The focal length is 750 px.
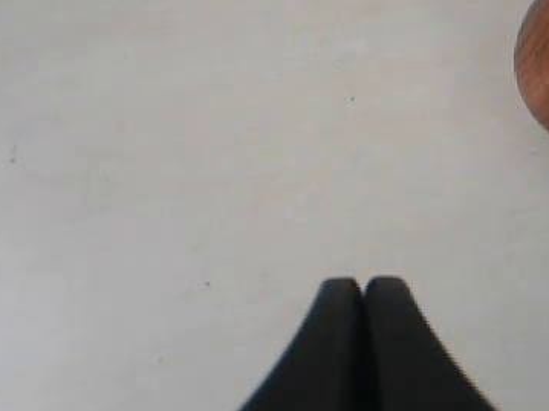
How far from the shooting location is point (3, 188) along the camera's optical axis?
30.3cm

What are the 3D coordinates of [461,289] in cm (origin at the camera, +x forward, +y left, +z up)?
(29.2, -7.3, -3.3)

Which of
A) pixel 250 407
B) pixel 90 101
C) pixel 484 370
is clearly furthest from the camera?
pixel 90 101

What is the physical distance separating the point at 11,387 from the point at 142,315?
50mm

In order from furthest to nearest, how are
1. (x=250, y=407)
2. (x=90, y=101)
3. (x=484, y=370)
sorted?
(x=90, y=101)
(x=484, y=370)
(x=250, y=407)

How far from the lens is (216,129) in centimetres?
30.6

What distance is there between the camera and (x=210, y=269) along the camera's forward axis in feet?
0.97

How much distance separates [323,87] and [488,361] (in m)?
0.13

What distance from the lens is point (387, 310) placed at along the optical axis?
0.10 metres

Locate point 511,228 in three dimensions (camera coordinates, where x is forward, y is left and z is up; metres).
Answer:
(0.296, -0.095, -0.010)

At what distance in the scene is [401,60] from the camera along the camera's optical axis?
311mm

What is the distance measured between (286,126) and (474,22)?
0.09 meters

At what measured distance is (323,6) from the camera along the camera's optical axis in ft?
1.04

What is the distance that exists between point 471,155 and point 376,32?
0.07m

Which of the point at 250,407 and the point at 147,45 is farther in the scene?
the point at 147,45

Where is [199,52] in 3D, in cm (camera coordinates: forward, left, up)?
(31.3, 3.1, 6.3)

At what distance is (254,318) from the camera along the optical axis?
11.47 inches

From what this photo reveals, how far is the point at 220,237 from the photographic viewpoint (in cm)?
29.8

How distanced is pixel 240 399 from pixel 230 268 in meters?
0.05

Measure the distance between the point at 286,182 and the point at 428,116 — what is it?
65 millimetres

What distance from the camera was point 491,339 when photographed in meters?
0.29

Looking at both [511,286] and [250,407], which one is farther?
[511,286]

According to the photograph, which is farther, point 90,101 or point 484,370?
point 90,101
